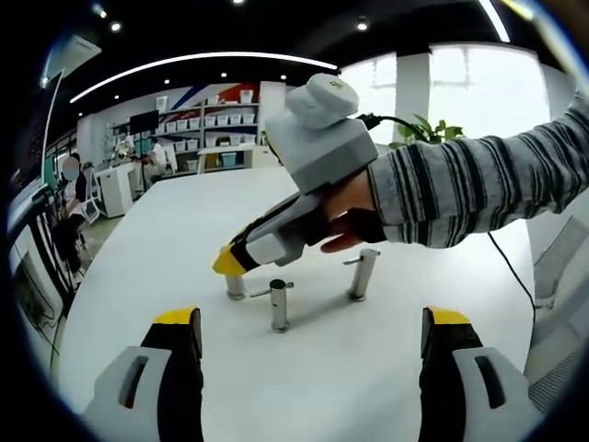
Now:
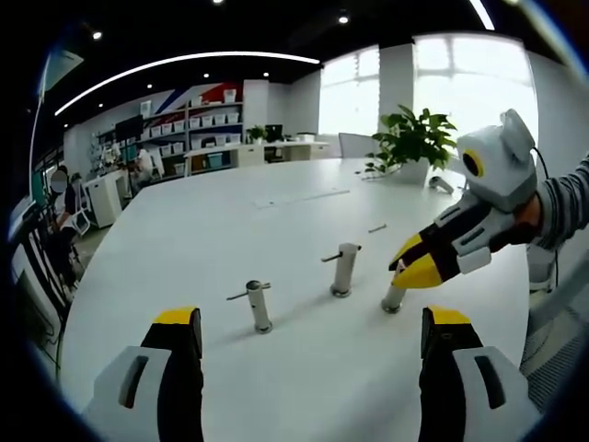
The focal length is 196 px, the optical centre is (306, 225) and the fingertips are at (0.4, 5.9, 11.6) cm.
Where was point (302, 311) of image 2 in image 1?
[319, 313]
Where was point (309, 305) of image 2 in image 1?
[327, 307]
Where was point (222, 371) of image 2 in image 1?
[232, 368]
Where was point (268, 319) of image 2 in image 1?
[286, 319]
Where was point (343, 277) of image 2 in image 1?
[361, 282]
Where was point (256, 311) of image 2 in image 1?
[276, 310]
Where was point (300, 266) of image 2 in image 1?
[321, 268]
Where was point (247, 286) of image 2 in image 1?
[270, 285]
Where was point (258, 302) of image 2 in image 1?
[280, 301]
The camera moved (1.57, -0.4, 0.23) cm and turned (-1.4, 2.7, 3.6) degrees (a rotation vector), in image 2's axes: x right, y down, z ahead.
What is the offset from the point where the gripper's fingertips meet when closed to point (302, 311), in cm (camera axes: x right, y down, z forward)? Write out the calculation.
Match in image 1: (319, 313)
Lens distortion: too large to triangulate
Depth by eye ≈ 20.0 cm
Right of the camera ≈ -0.5 cm
Down from the camera ≈ 9.4 cm
Offset = (right, down, depth) - fingertips = (-0.5, 9.4, 20.0) - (0.4, 5.9, 11.6) = (-0.9, 3.5, 8.4) cm
Would the fingertips close on that exact spot? no
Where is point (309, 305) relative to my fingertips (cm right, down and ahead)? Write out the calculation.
Match in image 1: (327, 307)
Lens distortion: too large to triangulate
Depth by eye ≈ 20.8 cm
Right of the camera ≈ 0.3 cm
Down from the camera ≈ 9.0 cm
Offset = (right, down, depth) - fingertips = (0.3, 9.0, 20.8) - (0.4, 5.9, 11.6) = (-0.1, 3.1, 9.2) cm
Would the fingertips close on that exact spot? no
